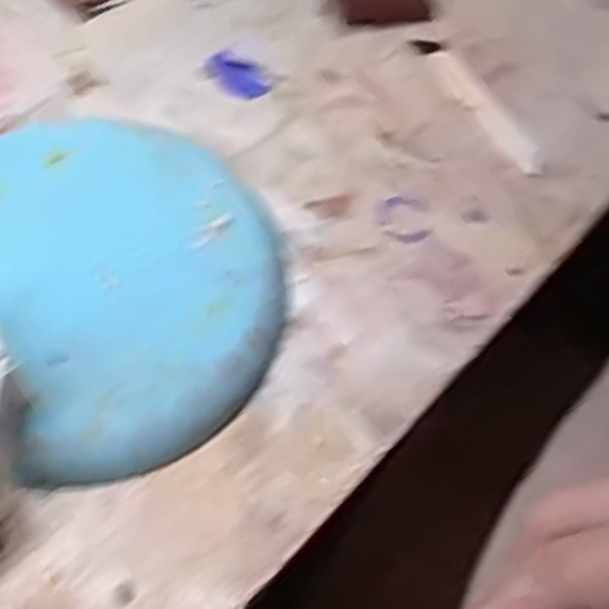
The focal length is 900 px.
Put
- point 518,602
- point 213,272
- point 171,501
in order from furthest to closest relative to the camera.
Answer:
point 213,272
point 171,501
point 518,602

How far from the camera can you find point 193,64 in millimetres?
485

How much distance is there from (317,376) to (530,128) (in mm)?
186

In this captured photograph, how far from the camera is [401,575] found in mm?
496

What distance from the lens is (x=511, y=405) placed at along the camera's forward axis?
591 millimetres

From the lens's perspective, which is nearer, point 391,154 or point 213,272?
point 213,272

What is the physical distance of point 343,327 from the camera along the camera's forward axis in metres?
0.411

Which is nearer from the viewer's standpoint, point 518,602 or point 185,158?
point 518,602

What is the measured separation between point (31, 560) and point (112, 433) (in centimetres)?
5.5

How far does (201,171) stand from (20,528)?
18.3cm

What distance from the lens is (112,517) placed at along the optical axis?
0.358 metres

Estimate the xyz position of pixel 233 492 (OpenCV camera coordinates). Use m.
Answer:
(-0.029, 0.073, 0.369)

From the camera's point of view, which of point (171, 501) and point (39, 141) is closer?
point (171, 501)

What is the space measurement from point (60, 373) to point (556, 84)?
1.019ft

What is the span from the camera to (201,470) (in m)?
0.371

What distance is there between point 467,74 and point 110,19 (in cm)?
20.4

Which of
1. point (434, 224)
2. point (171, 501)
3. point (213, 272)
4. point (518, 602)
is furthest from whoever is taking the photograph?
point (434, 224)

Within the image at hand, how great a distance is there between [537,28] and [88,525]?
368 millimetres

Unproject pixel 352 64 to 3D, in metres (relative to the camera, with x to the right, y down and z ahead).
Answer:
(0.027, -0.133, 0.494)

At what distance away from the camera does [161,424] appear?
1.170ft

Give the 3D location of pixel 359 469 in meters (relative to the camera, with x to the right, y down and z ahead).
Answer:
(0.020, 0.064, 0.381)

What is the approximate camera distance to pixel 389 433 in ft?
1.275

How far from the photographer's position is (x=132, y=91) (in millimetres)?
470
